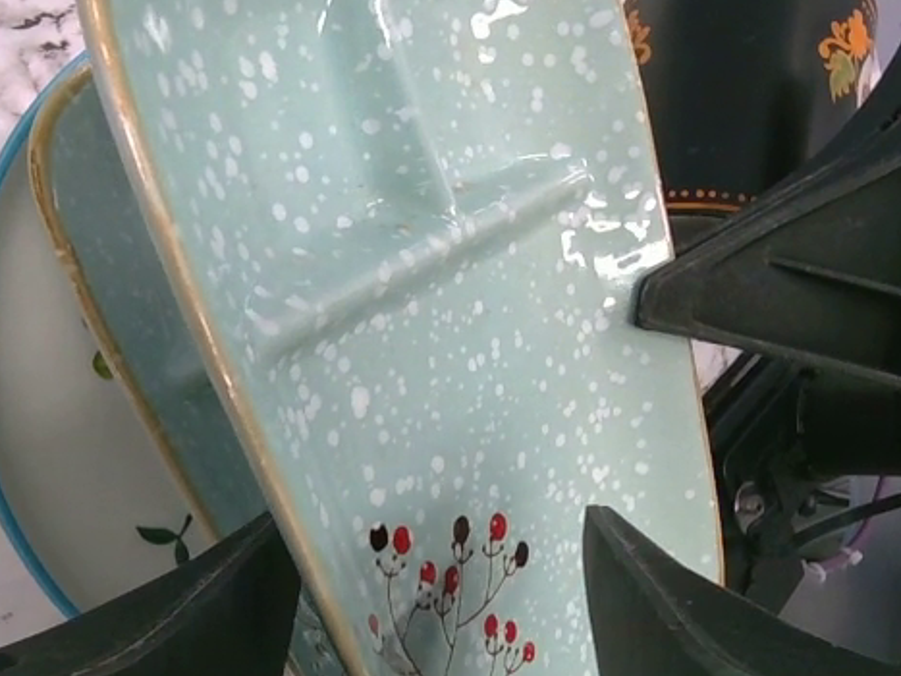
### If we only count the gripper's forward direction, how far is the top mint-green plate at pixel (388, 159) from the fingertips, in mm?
46 mm ahead.

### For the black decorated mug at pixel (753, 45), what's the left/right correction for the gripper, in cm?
Around 10.3 cm right.

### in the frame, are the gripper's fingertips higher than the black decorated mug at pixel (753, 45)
No.

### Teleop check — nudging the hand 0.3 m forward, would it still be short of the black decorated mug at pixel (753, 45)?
No.

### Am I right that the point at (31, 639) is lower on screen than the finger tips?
Yes.

